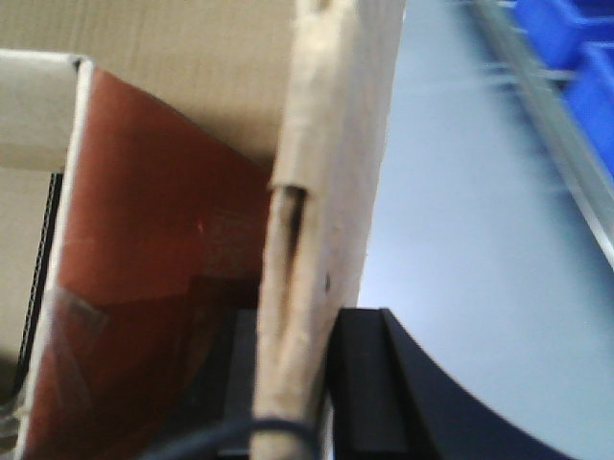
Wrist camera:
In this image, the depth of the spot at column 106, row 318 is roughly 112 mm.
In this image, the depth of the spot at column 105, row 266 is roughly 112 mm.
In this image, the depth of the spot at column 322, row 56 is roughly 71 mm.
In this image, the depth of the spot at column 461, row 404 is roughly 72 mm.
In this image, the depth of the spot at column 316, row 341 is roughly 78 mm.
